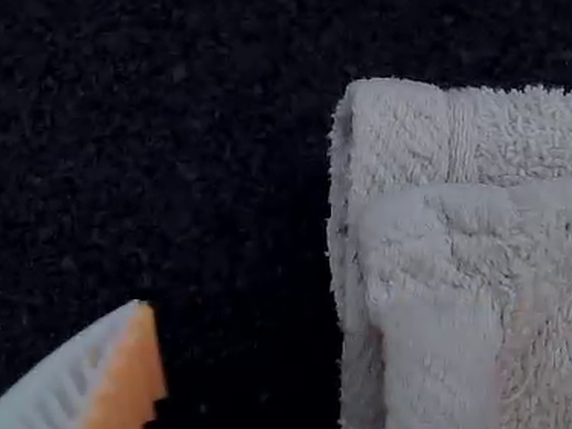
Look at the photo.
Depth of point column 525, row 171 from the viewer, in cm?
Approximately 13.1cm.
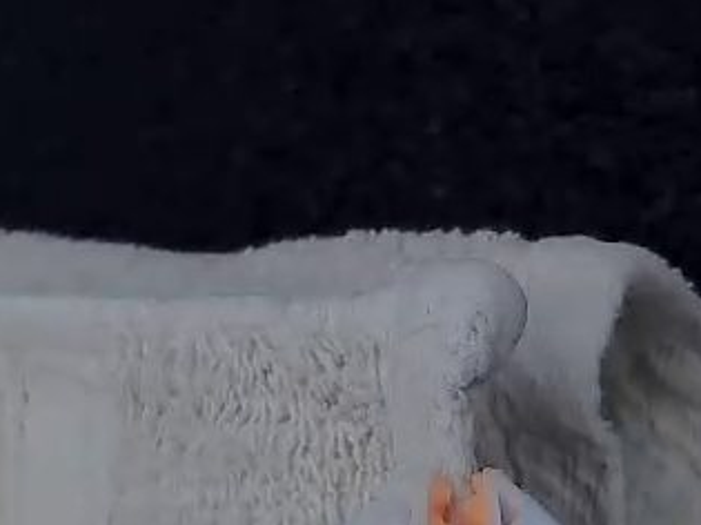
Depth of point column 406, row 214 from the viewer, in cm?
Approximately 19.8cm.
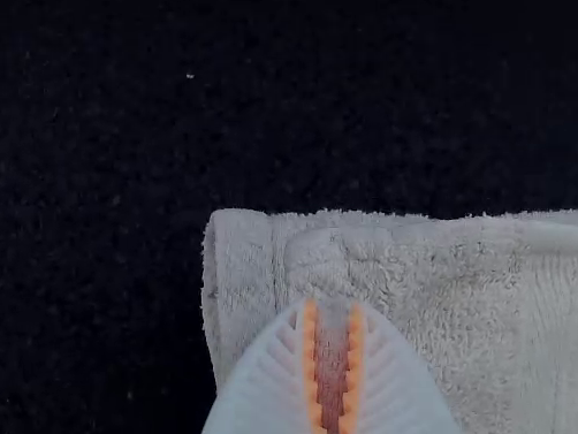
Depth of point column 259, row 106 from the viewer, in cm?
Approximately 20.3cm.
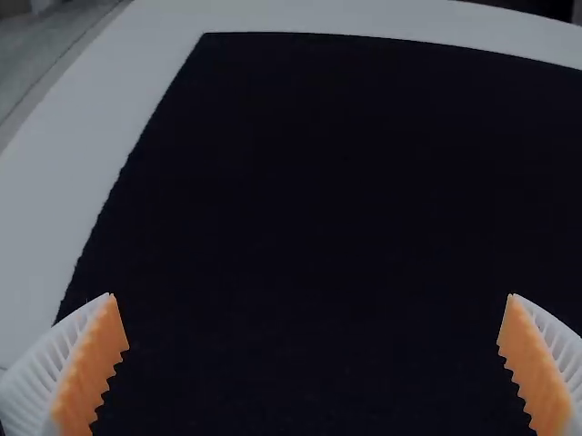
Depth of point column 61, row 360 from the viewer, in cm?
Approximately 9.4cm.
